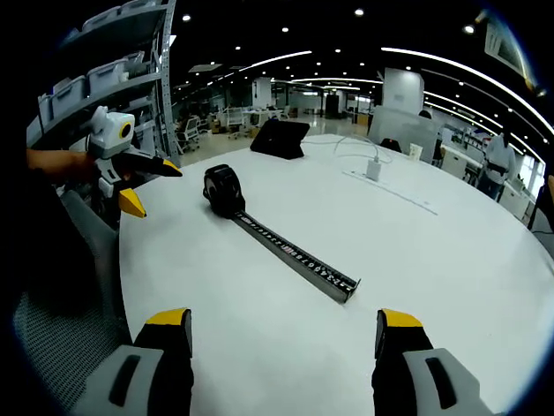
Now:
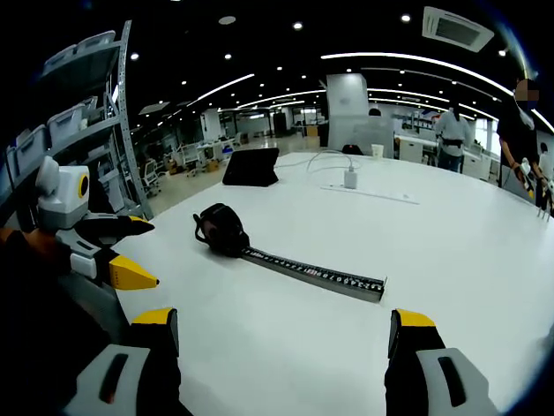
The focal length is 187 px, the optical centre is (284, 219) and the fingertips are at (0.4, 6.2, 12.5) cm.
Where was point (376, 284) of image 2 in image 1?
[347, 283]
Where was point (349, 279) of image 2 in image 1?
[321, 268]
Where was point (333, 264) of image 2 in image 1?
[316, 249]
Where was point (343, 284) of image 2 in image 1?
[313, 272]
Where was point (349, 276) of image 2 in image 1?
[323, 266]
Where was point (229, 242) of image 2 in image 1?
[225, 202]
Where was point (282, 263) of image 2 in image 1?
[265, 233]
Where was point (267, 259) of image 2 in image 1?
[254, 226]
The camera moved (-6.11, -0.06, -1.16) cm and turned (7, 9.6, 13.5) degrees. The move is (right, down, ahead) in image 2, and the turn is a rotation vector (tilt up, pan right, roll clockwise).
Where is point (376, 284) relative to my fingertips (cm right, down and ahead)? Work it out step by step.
Match in image 1: (347, 283)
Lens distortion: too large to triangulate
Estimated depth ~ 20.9 cm
Right of the camera ~ 11.8 cm
Down from the camera ~ 8.3 cm
Offset = (right, down, depth) - fingertips = (11.8, 8.3, 20.9) - (0.4, 6.2, 12.5) = (11.4, 2.1, 8.4) cm
Between the fingers? no
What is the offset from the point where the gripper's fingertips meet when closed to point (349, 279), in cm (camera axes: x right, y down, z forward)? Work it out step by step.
Match in image 1: (321, 268)
Lens distortion: too large to triangulate
Estimated depth ~ 22.8 cm
Right of the camera ~ 8.6 cm
Down from the camera ~ 7.9 cm
Offset = (right, down, depth) - fingertips = (8.6, 7.9, 22.8) - (0.4, 6.2, 12.5) = (8.2, 1.7, 10.3) cm
Between the fingers? no
